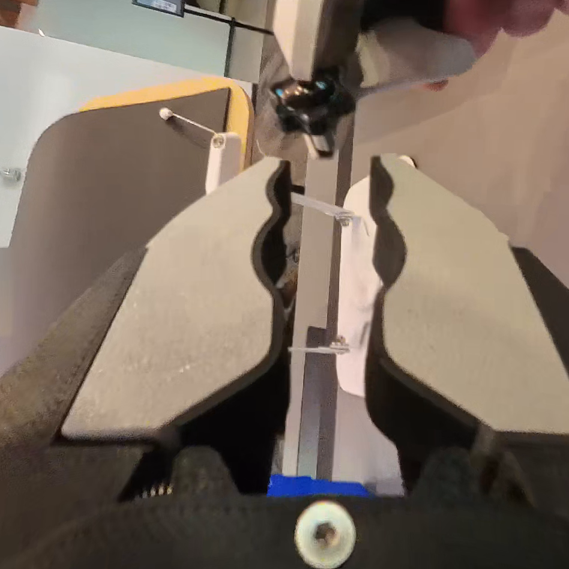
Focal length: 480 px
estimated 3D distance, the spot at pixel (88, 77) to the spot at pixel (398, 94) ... 486.6 centimeters
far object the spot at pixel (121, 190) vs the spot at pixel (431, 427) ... the spot at pixel (121, 190)
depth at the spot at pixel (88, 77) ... 452.6 centimeters
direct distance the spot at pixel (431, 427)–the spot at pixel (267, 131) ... 468.2 centimeters
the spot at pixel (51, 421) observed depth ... 7.1 centimeters
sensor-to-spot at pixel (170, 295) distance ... 8.7 centimeters
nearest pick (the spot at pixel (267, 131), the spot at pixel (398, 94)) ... the spot at pixel (398, 94)
